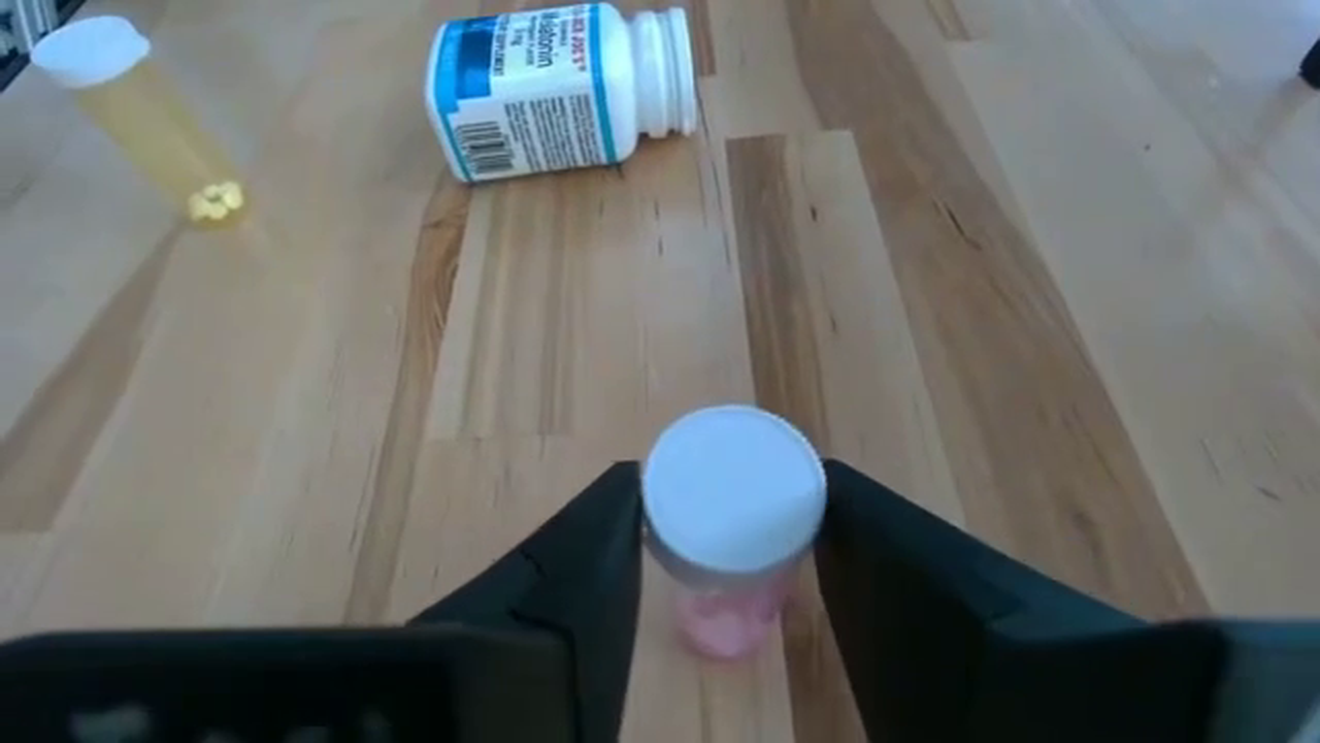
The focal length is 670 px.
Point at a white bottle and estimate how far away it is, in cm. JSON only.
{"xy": [551, 93], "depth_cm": 19.9}
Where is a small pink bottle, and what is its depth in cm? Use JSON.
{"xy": [727, 583], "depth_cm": 8.8}
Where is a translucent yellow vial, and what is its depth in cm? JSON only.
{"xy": [143, 114], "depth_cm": 19.5}
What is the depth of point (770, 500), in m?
0.090
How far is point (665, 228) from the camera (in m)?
0.211
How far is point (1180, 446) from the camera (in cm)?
15.8
